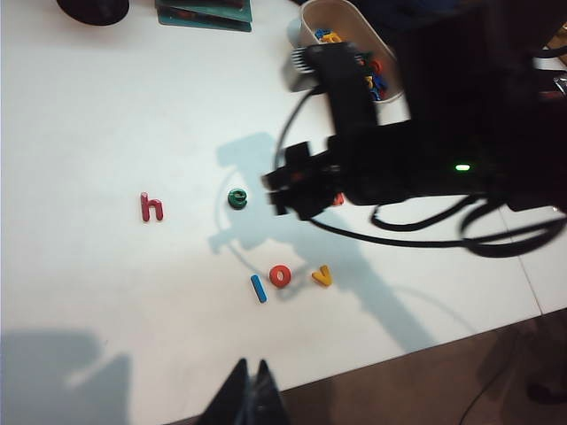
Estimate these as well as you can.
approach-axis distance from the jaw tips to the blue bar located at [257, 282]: 286mm
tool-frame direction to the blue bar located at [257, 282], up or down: down
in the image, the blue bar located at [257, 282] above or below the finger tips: above
